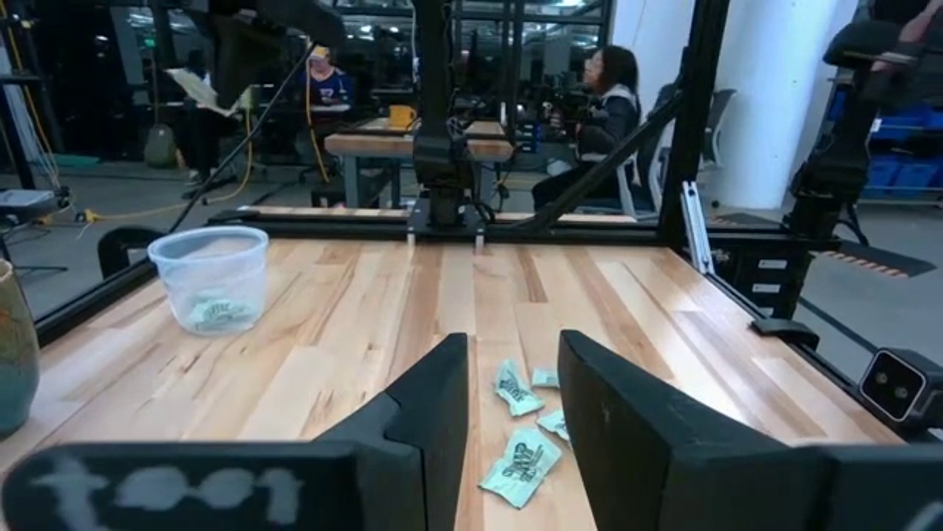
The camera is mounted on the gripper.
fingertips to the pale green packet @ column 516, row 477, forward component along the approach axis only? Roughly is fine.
15 cm
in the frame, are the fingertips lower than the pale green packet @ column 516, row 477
no
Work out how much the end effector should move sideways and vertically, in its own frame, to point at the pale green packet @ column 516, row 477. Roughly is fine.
2 cm right, then 18 cm down
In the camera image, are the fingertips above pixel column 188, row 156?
no
